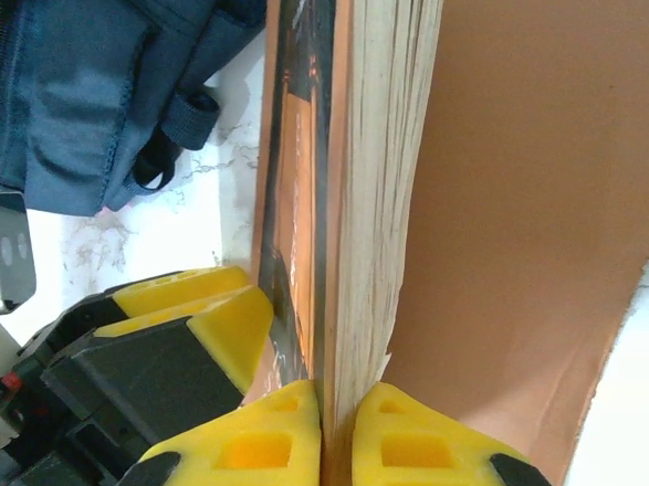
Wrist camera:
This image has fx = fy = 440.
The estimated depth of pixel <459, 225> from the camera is 5.8in.
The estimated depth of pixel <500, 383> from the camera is 5.9in.
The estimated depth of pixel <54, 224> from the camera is 15.1in.
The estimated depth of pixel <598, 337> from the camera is 5.0in.
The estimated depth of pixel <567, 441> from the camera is 5.5in.
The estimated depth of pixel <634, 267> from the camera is 4.7in.
